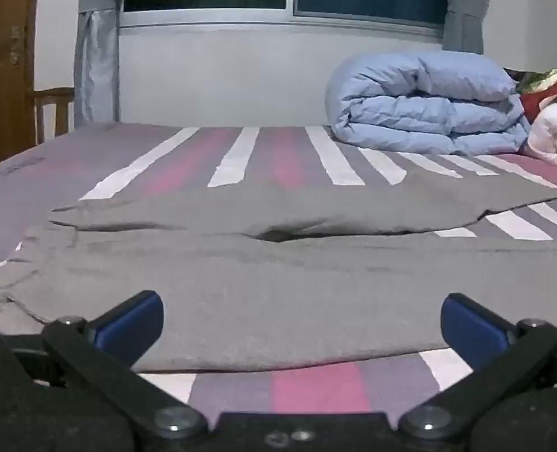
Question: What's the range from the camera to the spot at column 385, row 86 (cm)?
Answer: From the viewpoint of this photo, the spot at column 385, row 86 is 102.1 centimetres away.

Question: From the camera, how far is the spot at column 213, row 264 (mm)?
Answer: In camera coordinates, the spot at column 213, row 264 has a depth of 397 millimetres.

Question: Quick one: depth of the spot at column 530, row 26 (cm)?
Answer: The spot at column 530, row 26 has a depth from the camera of 174.4 centimetres.

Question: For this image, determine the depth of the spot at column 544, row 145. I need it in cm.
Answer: In this image, the depth of the spot at column 544, row 145 is roughly 100.8 centimetres.

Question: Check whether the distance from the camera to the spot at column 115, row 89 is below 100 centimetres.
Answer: nope

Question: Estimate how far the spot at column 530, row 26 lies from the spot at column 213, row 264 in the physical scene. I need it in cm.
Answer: Taking depth into account, the spot at column 213, row 264 and the spot at column 530, row 26 are 218.0 centimetres apart.

